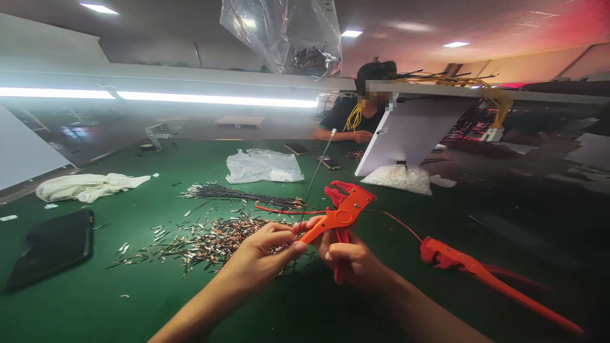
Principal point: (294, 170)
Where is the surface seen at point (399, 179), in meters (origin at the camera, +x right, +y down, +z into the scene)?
(0.319, 0.036, 0.457)

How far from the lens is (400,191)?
1.640 feet

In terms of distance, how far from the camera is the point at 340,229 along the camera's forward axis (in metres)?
0.214

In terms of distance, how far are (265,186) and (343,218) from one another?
30.8 cm

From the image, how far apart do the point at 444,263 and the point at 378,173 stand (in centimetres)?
30.8

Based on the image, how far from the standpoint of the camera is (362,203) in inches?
8.65

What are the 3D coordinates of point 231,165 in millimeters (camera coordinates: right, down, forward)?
(-215, -20, 515)

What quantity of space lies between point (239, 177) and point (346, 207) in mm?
366

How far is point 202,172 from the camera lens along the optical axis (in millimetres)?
537

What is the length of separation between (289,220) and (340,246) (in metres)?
0.178

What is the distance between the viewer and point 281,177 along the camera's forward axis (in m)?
0.491

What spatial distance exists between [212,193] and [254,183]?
0.406ft

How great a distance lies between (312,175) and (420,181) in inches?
12.90

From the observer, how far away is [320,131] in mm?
964

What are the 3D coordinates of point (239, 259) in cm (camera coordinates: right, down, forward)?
(-5.7, 12.4, 15.6)

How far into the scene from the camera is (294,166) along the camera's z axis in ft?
1.922

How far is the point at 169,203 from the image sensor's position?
38.7cm

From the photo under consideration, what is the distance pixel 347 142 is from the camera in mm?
930
